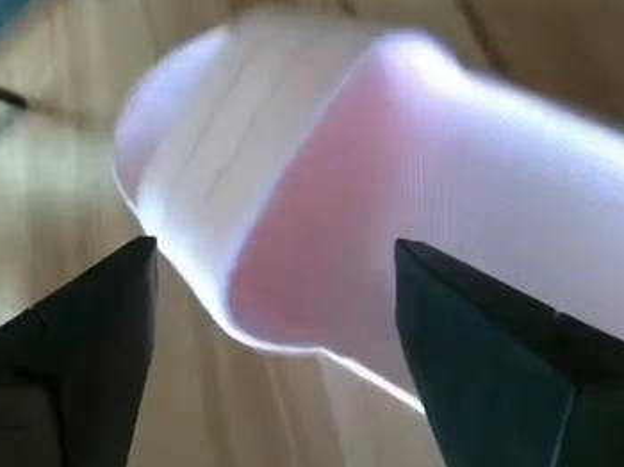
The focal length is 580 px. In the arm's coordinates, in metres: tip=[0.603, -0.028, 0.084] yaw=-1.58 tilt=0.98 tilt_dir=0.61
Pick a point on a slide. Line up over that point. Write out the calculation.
Slide: pixel (407, 180)
Spot straight below the gripper: (460, 317)
Offset right in the picture: about -0.002 m
Offset up in the picture: about 0.038 m
Picture right, in the arm's axes = (cos(yaw), sin(yaw)) = (cos(-1.58), sin(-1.58)) = (-0.009, -1.000)
Picture up, in the arm's axes = (-sin(yaw), cos(yaw)) = (1.000, -0.009)
Move = offset right * picture right + offset up * picture up = -0.002 * (-0.009, -1.000) + 0.038 * (1.000, -0.009) = (0.038, 0.002) m
Goal = tip + move = (0.603, -0.028) + (0.038, 0.002) = (0.641, -0.026) m
Distance to move = sqrt(0.038^2 + 0.002^2) = 0.038 m
Lined up before the move (within 0.02 m)? 0.038 >= 0.02, so no
